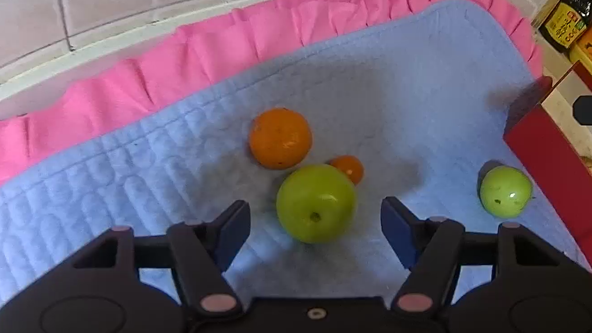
Input: If a lamp at the camera lit two equally pale objects, which would get less light, the dark sauce bottle located at 578,12 or the smaller green apple located at 505,191?
Output: The dark sauce bottle
Input: Which statement about distance from the camera is true: the dark sauce bottle located at 578,12 is nearer or the smaller green apple located at 505,191 is nearer?
Output: The smaller green apple is nearer
Input: From the camera's view, the large green apple located at 316,202 is not on which side of the smaller green apple located at 505,191: right or left?
Output: Right
Input: If someone at the camera is told to take the rightmost of the two, which do they pick, the dark sauce bottle located at 578,12 or the large green apple located at 316,202?
Output: The dark sauce bottle
